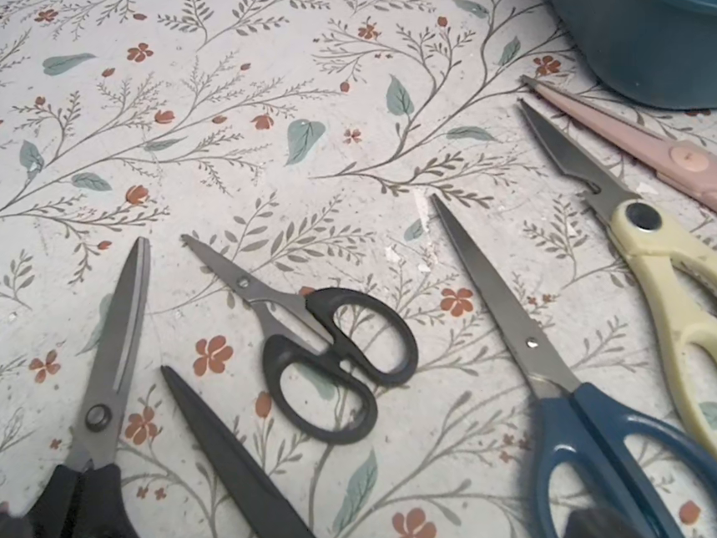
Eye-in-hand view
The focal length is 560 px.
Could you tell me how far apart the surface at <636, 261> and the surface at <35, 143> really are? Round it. 30 cm.
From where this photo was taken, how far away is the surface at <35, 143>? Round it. 28 cm.
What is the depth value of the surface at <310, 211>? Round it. 27 cm.
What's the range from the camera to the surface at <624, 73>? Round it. 30 cm.
